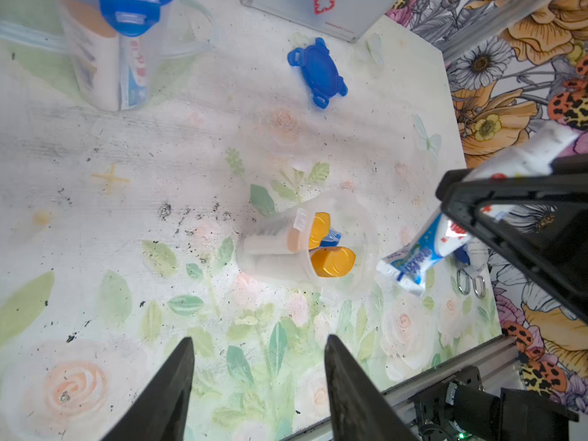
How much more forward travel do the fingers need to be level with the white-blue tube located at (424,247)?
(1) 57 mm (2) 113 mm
(1)

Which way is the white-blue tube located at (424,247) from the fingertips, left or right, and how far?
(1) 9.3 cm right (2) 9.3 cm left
(1)

